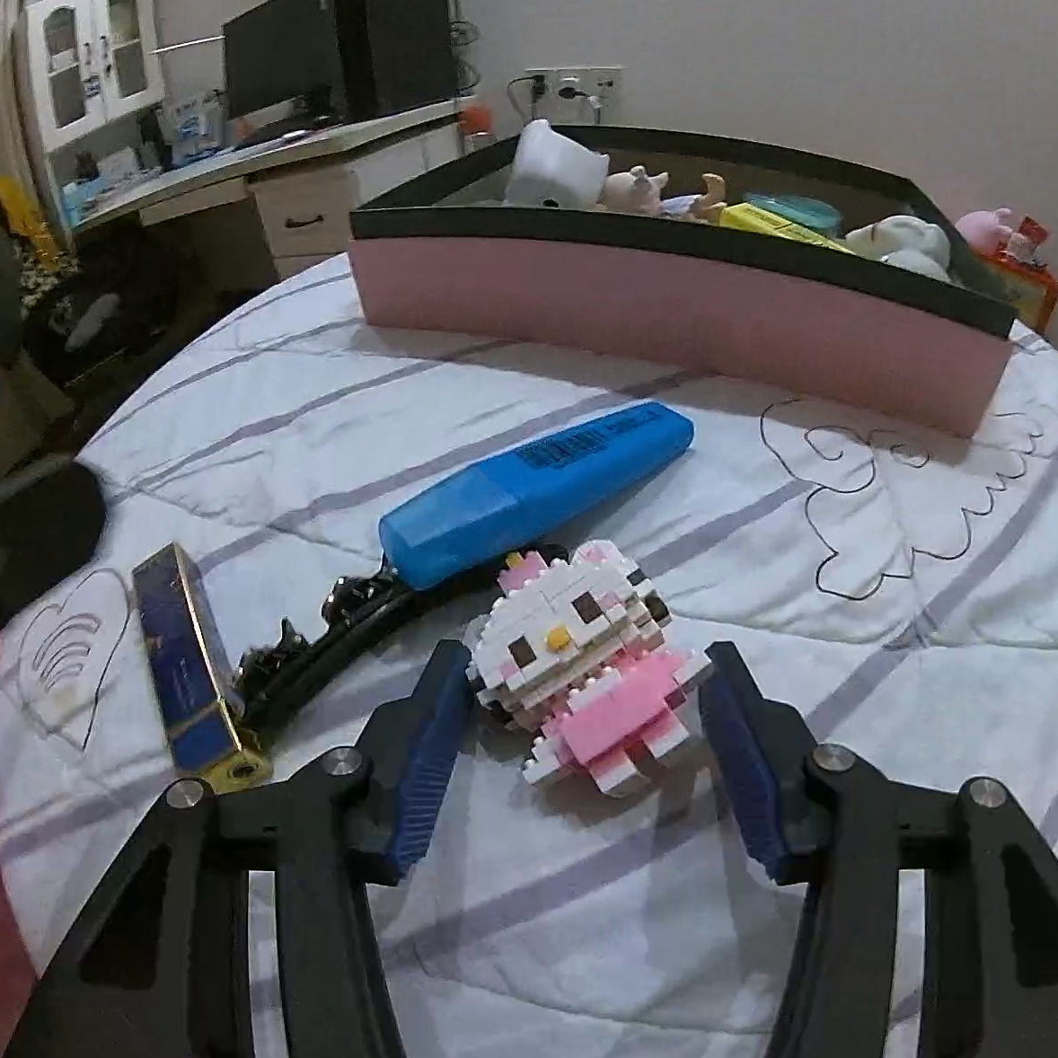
<question>I'd like to know the width of the blue marker at pixel (501,503). Tell me briefly.</question>
<answer>The estimated width of the blue marker at pixel (501,503) is 23 mm.</answer>
